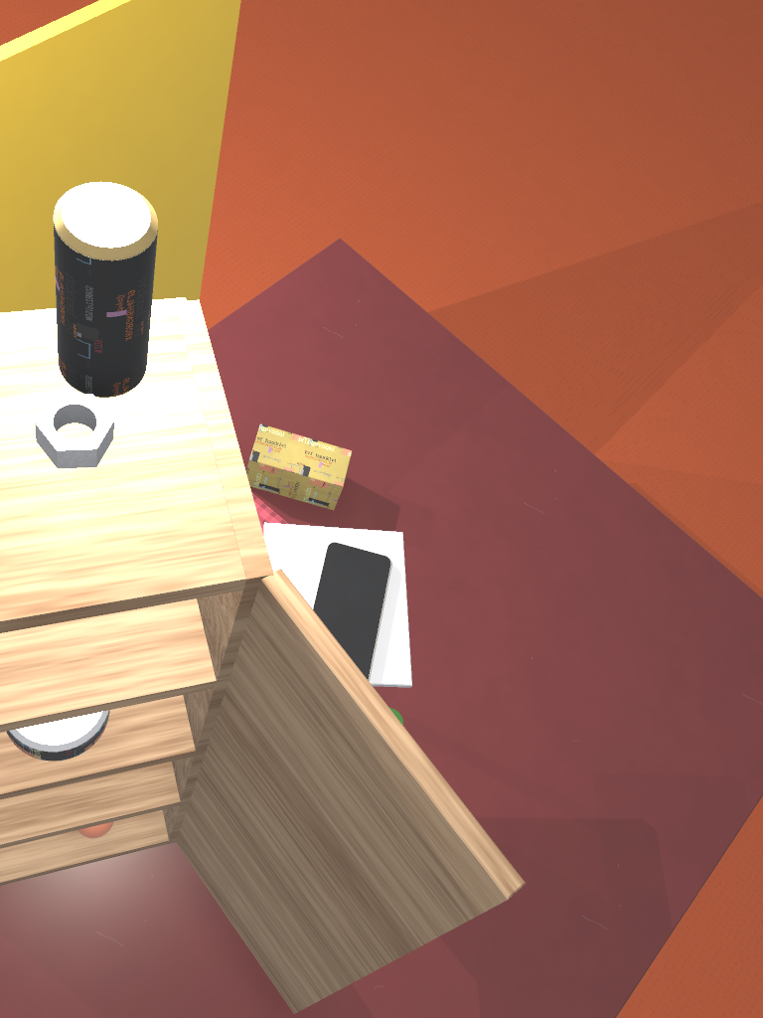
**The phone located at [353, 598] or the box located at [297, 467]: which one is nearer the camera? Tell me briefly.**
The phone is the nearer one.

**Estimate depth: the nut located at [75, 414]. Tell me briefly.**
Depth: 0.65 m.

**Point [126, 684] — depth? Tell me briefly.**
The camera is 0.77 m from point [126, 684].

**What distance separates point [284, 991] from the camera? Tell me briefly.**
Estimated at 1.16 m.

